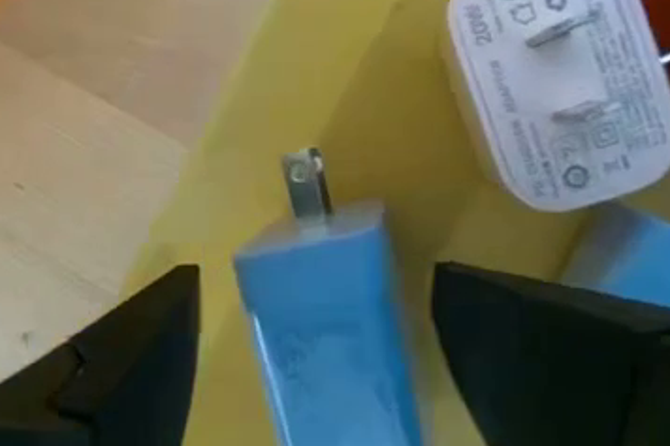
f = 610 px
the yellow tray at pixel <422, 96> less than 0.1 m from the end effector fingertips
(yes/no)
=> yes
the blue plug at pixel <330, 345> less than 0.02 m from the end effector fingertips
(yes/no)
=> yes
